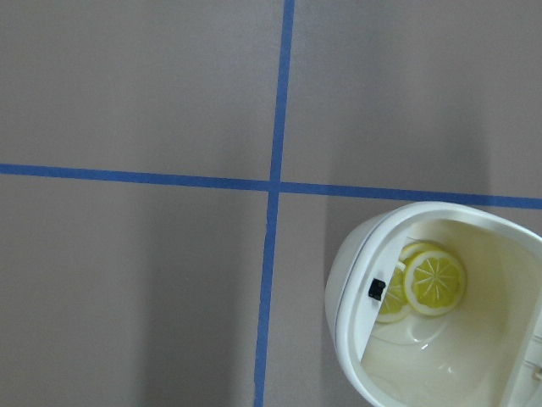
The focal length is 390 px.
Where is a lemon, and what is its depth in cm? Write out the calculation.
Pixel: (435, 279)
Endpoints: (435, 250), (435, 315)
Size in pixels = 315 - 250 = 65 px
Physical size ≈ 5.9 cm
Depth = focal length × physical size / size in pixels = 390 × 5.9 / 65 = 35.4 cm
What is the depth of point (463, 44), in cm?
37.5
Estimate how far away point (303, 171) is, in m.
0.373
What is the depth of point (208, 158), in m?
0.376
